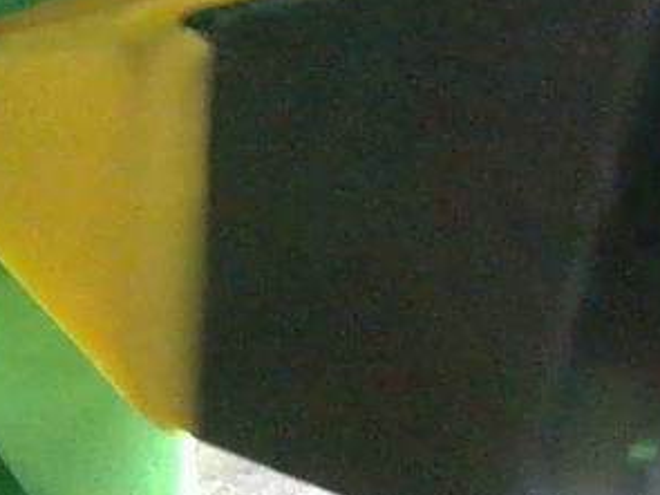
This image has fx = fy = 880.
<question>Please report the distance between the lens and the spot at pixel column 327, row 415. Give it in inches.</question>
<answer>3.0</answer>
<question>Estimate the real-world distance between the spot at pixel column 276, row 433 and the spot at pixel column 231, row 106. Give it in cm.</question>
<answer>2.9</answer>
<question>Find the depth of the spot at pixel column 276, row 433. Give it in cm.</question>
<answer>7.7</answer>
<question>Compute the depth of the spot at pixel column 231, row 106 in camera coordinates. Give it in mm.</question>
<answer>65</answer>
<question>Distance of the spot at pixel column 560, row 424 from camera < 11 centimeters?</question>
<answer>Yes.</answer>
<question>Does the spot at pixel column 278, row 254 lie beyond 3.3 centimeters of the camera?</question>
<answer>Yes.</answer>
